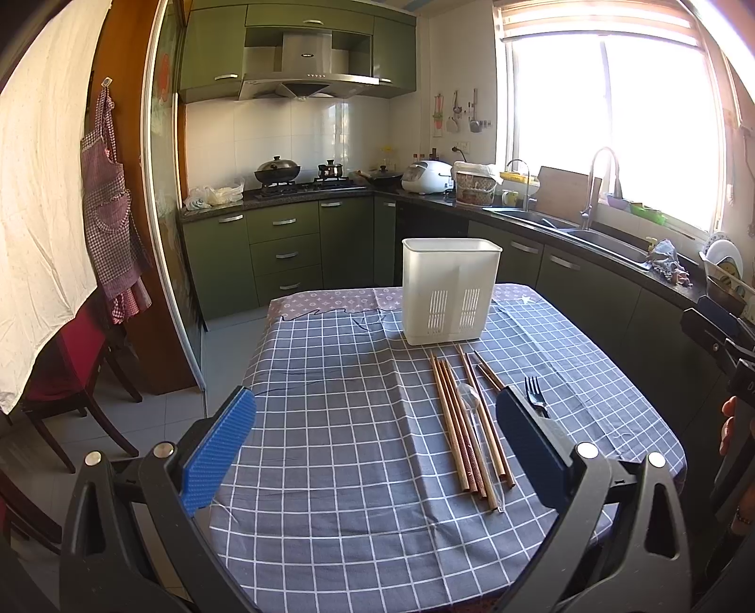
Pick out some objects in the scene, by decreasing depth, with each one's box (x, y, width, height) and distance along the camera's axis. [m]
white rice cooker: [402, 160, 51, 34]; 1.572 m
wooden cutting board: [533, 166, 68, 57]; 1.205 m
dish rack: [402, 238, 100, 108]; 0.406 m
black fork: [525, 377, 25, 42]; 0.347 m
wooden chopstick: [430, 354, 40, 137]; 0.305 m
wooden chopstick: [457, 345, 49, 132]; 0.279 m
wooden chopstick: [436, 359, 49, 137]; 0.241 m
wooden chopstick: [445, 361, 53, 148]; 0.214 m

